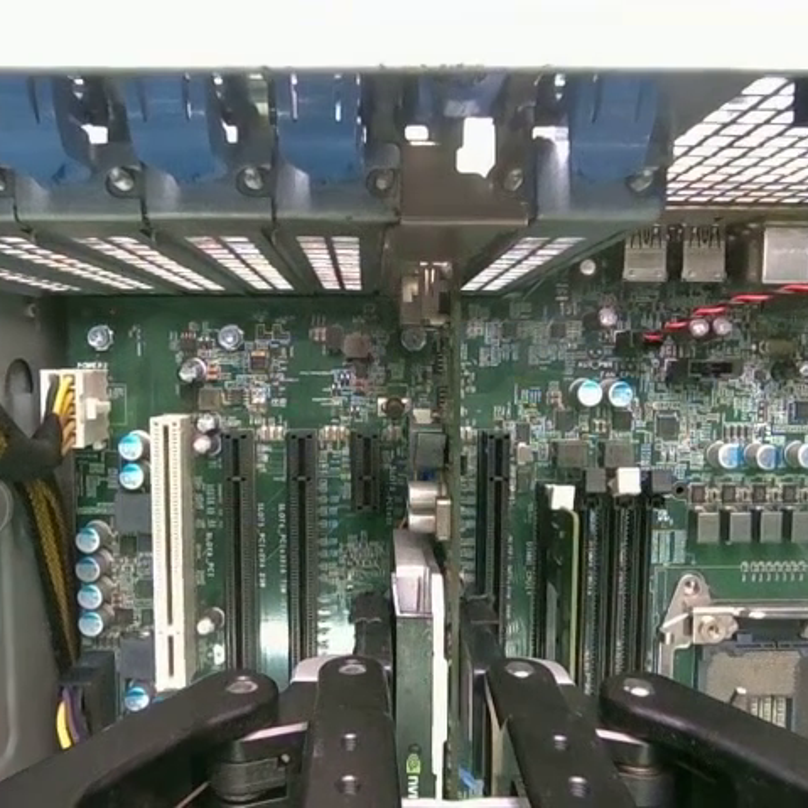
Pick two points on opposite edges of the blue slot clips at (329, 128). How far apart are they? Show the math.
True span ≈ 1.1 cm
Edges: (278, 130), (361, 128)
Apparent span = sqrt((361 - 278)^2 + (130 - 128)^2) = 83 px
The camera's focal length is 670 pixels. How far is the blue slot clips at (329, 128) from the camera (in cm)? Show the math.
Depth = focal length * true span / apparent span = 670 * 1.1 / 83 = 8.9 cm
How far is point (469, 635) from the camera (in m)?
0.13
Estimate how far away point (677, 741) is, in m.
0.09
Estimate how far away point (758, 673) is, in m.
0.22
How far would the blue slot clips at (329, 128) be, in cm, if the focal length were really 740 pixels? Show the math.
Depth = focal length * true span / apparent span = 740 * 1.1 / 83 = 9.8 cm
